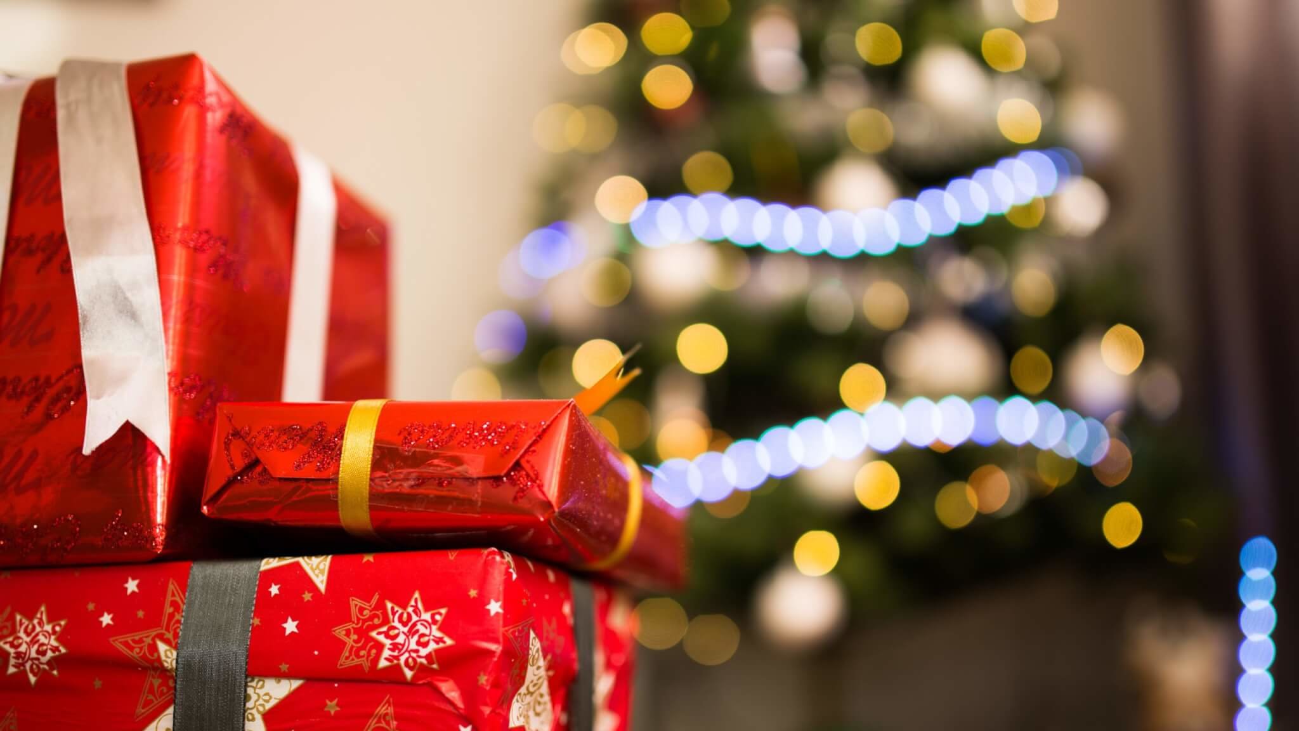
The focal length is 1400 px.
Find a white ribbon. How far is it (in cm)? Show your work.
Pixel: (110, 256)
Edge pixels: (86, 61), (164, 455)
Span in the image = sqrt((164 - 86)^2 + (455 - 61)^2) = 402 px
True span: about 19.1 cm
Distance from the camera = focal length * true span / span in the image = 1400 * 19.1 / 402 = 66.5 cm
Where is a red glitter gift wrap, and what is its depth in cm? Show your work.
Pixel: (452, 483)
Edge pixels: (214, 448), (682, 514)
Span in the image = sqrt((682 - 214)^2 + (514 - 448)^2) = 473 px
True span: about 21.0 cm
Distance from the camera = focal length * true span / span in the image = 1400 * 21.0 / 473 = 62.2 cm
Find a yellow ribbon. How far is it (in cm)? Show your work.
Pixel: (358, 467)
Edge pixels: (354, 535), (364, 400)
Span in the image = sqrt((364 - 354)^2 + (535 - 400)^2) = 135 px
True span: about 6.0 cm
Distance from the camera = focal length * true span / span in the image = 1400 * 6.0 / 135 = 62.2 cm
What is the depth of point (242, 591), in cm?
62.2
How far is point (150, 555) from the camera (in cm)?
64.3
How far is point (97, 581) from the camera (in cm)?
64.0
